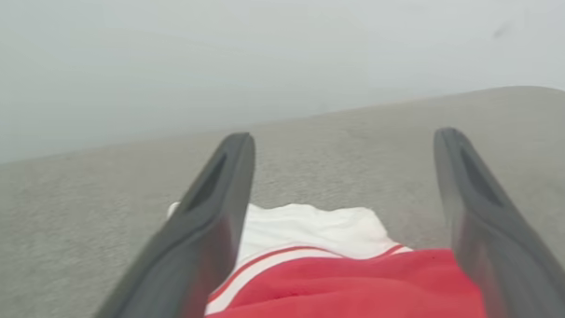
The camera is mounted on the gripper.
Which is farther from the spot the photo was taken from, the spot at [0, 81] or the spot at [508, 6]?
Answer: the spot at [508, 6]
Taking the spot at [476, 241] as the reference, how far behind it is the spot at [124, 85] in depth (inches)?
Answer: 20.3 in
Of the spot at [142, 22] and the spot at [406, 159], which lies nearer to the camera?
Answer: the spot at [406, 159]
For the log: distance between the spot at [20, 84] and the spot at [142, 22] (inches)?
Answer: 5.8 in
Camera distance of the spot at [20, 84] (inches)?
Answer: 21.9 in
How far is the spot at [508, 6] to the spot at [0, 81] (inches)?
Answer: 29.3 in
